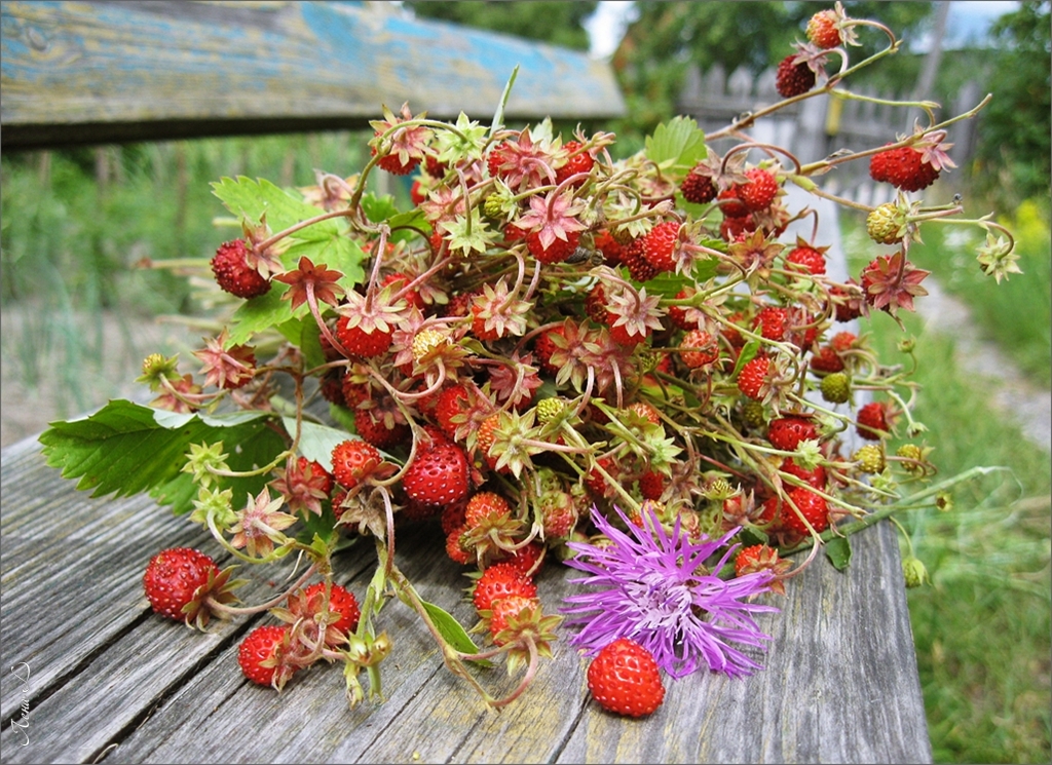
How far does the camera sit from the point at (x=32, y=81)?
Looks like 31.7 cm.

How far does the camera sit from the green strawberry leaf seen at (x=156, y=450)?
Looks like 25.2 cm.

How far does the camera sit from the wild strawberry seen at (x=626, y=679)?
Looks like 20.3 cm.

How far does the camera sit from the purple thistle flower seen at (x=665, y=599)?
Looks like 22.4 cm.

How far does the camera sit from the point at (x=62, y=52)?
Looks like 32.9 cm.

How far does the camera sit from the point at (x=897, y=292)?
Looks like 24.3 cm.

